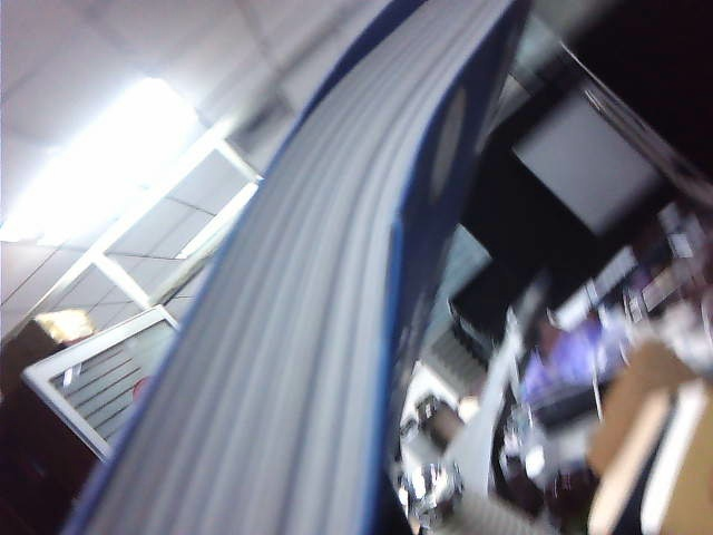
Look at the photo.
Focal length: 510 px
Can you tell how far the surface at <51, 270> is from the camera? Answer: 3.15 metres
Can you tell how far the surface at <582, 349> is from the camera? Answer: 1.02 metres
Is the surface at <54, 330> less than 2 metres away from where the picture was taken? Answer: no
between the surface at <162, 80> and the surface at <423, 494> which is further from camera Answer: the surface at <162, 80>
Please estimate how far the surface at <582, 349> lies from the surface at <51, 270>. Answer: 3.18 metres
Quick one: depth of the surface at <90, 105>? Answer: 2.36 metres
